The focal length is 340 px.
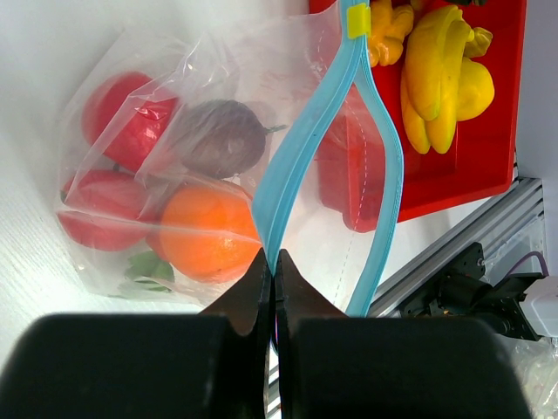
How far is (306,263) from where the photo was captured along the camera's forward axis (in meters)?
0.42

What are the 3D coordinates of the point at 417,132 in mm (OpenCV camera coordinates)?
(176, -103, 435)

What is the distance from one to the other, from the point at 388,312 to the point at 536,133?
44.4cm

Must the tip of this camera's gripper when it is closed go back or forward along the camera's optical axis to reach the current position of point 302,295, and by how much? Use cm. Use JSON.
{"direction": "back", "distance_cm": 5.7}

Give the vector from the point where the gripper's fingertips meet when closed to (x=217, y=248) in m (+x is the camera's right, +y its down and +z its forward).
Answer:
(-0.047, 0.009, 0.118)

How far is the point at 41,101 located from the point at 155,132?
3.62 inches

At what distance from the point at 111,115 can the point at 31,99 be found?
6.2cm

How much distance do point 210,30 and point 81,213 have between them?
0.666 ft

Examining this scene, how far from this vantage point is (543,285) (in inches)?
16.76

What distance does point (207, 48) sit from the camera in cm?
32.1

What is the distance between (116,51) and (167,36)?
47mm

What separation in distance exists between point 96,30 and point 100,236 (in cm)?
17.0

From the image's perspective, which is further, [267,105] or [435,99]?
[435,99]

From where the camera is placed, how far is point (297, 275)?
4.32 inches

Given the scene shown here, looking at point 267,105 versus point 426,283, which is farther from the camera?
point 426,283

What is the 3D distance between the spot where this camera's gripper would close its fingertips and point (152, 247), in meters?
0.17

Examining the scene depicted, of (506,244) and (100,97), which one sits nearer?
(100,97)

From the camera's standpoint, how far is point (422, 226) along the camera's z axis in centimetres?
51.6

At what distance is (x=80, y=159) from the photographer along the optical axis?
0.28 metres

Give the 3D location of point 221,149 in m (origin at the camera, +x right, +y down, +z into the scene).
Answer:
(-0.056, -0.059, 0.322)

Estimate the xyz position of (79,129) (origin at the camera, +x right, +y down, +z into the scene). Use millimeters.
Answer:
(-168, -70, 282)

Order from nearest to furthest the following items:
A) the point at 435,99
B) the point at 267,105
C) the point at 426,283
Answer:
the point at 267,105, the point at 435,99, the point at 426,283

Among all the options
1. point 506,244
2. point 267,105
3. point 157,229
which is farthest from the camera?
point 506,244

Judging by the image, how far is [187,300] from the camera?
346 mm

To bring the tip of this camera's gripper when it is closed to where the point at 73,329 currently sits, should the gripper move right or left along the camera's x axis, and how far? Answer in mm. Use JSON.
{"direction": "left", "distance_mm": 18}

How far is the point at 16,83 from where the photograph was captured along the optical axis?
0.855 ft

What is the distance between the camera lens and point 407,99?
42.6 cm
